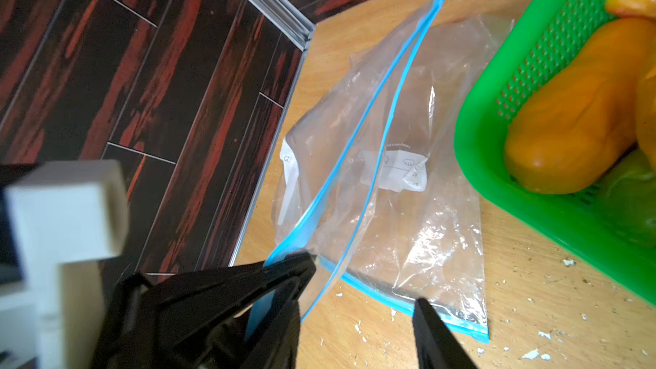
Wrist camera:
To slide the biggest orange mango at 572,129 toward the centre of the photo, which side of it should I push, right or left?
right
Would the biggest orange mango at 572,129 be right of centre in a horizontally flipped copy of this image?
no
